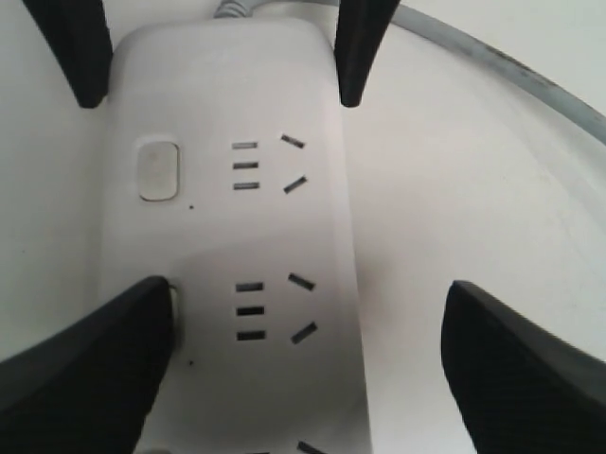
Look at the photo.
Image vertical correction to aim the jaws at the power strip: Up.
fingertip-to-power strip lateral offset: 0.8 in to the left.
tool tip to the power strip along axis: 0.5 in.
